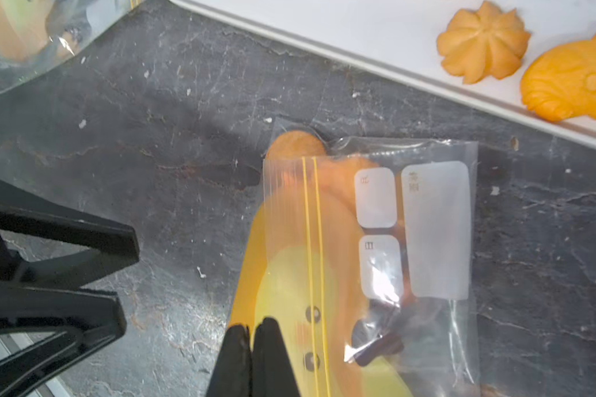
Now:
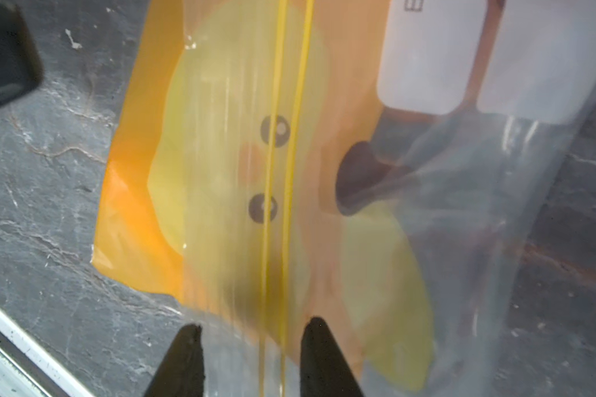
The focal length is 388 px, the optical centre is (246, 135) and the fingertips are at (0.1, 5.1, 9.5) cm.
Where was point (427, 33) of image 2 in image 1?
[377, 258]
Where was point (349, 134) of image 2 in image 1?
[352, 315]
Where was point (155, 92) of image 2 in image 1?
[250, 299]
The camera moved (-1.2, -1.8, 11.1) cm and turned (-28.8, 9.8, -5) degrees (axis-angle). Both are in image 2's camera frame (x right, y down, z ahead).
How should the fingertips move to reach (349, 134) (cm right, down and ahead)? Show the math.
Same point in image 1: (352, 315)
Lens distortion: small, but non-square pixels can throw off triangulation
Depth by eye: about 11.9 cm
Right of the camera = (x - centre x) * depth / focal length = (349 - 246) * 11.9 / 388 = 3.2 cm
Down from the camera = (y - centre y) * depth / focal length = (134 - 135) * 11.9 / 388 = 0.0 cm
Offset = (right, down, depth) - fingertips = (3.2, 0.0, 11.9) - (0.1, 5.1, 9.5) = (3.1, -5.1, 2.4) cm
Between the fingers? no
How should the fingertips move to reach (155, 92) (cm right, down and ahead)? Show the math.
Same point in image 1: (250, 299)
Lens distortion: small
Without the rotation = (250, 299) rotated by (28.8, -9.8, 5) degrees = (179, 92)
Disparity in x = 179 - 155 = 24 px
Pixels from centre = 179 - 246 = -67 px
Depth = (focal length * move right - pixels from centre * move ahead) / disparity = (388 * (-1.2) - (-67) * 11.1) / 24 = (-465.6 - (-743.7)) / 24 = 278.1 / 24 = 11.6 cm
Right of the camera = (x - centre x) * depth / focal length = (155 - 246) * 11.6 / 388 = -2.7 cm
Down from the camera = (y - centre y) * depth / focal length = (92 - 135) * 11.6 / 388 = -1.3 cm
Offset = (right, down, depth) - fingertips = (-2.7, -1.3, 11.6) - (0.1, 5.1, 9.5) = (-2.8, -6.4, 2.1) cm
Between the fingers? no
